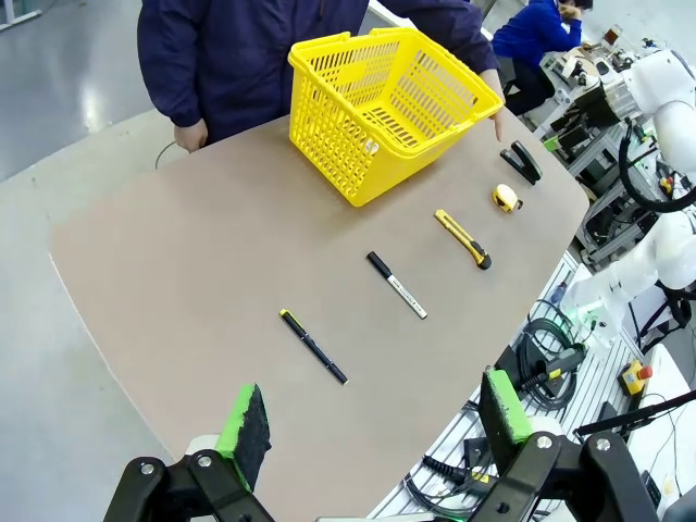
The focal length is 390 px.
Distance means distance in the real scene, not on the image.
The segment joining the point at (x=176, y=494) and the point at (x=63, y=177) has a length of 185.2 cm.
Along the camera's viewing axis, the point at (x=63, y=177) is 140.7 cm out.
Looking through the camera, the point at (x=250, y=186) is about 62.0 cm away.
Between the point at (x=530, y=411) and the point at (x=132, y=160), the nearer to the camera turns out to be the point at (x=530, y=411).
Seen from the camera, the point at (x=176, y=494) lies at a depth of 8.4 cm.
